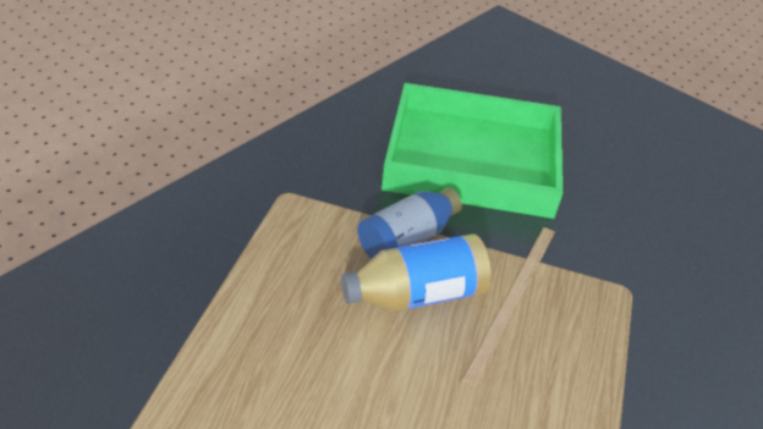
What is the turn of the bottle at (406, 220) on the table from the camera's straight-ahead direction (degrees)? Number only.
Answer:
48
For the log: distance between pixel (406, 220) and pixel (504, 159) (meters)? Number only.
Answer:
0.21
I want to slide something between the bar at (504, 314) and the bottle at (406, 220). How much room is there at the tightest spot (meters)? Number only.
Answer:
0.09
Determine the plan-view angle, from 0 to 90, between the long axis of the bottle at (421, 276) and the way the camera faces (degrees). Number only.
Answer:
69
